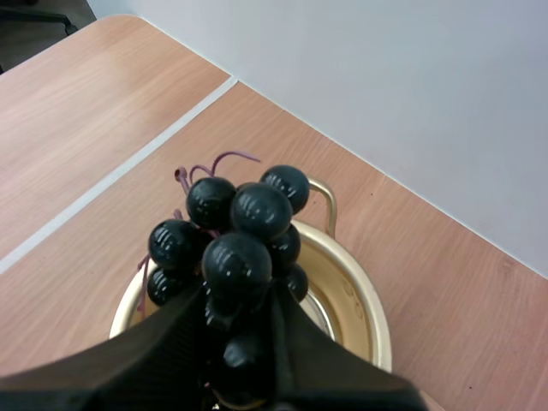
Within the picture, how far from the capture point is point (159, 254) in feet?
0.383

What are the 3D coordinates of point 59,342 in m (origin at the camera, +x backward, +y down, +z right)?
(-0.261, 0.106, -0.172)

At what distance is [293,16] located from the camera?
10.50 inches

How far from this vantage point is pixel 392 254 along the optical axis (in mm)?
292

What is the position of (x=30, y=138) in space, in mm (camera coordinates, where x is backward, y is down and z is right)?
(-353, -76, -264)

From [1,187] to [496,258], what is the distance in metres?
0.472

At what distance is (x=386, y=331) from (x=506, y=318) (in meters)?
0.143

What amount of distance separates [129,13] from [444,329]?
1.756ft

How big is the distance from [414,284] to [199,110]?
281mm

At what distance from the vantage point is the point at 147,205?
1.035 ft

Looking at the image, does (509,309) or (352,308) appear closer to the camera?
(352,308)

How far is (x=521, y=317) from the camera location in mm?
266

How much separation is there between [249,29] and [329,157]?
0.145 metres

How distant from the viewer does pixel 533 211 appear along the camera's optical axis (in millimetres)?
244

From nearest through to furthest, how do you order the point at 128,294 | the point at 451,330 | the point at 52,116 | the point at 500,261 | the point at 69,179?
the point at 128,294, the point at 451,330, the point at 500,261, the point at 69,179, the point at 52,116

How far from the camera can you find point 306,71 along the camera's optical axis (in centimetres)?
30.3

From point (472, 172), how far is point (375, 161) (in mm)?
92

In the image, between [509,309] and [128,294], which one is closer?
[128,294]

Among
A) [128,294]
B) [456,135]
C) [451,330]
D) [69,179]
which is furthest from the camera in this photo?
[69,179]

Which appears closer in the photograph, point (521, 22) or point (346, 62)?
point (521, 22)

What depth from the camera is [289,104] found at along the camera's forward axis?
359mm

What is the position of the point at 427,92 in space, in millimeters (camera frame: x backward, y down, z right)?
(-232, -83, 107)

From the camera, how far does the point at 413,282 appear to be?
0.920ft
